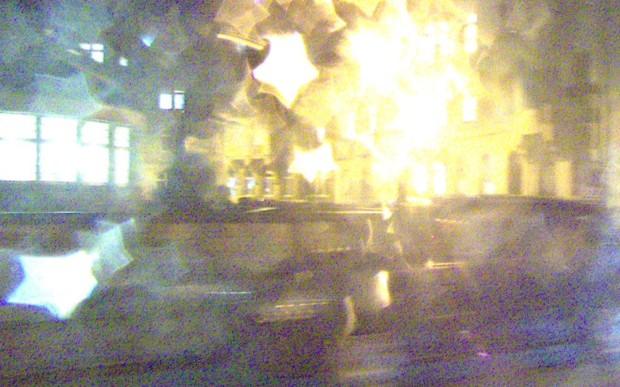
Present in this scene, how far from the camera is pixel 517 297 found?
491cm

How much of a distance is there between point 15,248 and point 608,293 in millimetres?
6026

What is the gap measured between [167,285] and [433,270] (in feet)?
12.9

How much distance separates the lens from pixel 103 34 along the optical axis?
197 ft

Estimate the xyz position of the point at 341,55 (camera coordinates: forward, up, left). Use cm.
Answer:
(4693, 981, -241)

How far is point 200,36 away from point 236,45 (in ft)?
4.55

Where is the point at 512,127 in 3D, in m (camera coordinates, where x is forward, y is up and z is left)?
(27.11, 2.81, -9.00)

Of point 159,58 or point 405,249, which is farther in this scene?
point 159,58

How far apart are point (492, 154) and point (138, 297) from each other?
24953mm

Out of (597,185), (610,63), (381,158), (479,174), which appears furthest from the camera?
(381,158)

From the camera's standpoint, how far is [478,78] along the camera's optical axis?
30939mm

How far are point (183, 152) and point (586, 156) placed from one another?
24.1 ft

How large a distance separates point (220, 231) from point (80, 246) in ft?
4.88

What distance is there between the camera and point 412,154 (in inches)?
1484

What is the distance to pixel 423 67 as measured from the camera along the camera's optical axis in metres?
34.9

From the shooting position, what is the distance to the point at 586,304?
522 cm

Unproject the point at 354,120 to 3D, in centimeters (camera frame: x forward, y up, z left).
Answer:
(4479, 494, -326)

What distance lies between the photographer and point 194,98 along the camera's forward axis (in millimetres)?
12137

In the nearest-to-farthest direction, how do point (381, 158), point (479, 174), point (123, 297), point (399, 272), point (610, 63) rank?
point (399, 272)
point (123, 297)
point (610, 63)
point (479, 174)
point (381, 158)

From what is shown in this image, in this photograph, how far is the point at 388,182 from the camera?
135 ft

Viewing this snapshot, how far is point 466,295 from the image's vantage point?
4.78 metres

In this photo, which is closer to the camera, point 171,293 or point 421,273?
point 421,273
